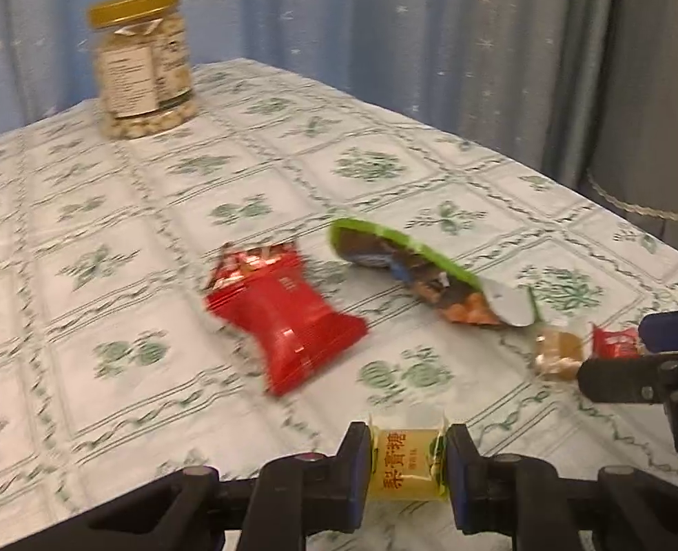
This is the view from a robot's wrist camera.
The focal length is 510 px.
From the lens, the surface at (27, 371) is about 23 centimetres away.
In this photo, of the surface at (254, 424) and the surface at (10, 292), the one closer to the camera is the surface at (254, 424).
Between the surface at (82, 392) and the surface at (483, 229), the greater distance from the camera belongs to the surface at (483, 229).
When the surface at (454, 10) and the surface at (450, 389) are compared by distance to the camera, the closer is the surface at (450, 389).
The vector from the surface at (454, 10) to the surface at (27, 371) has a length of 104 centimetres.
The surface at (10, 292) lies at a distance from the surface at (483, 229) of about 30 centimetres.
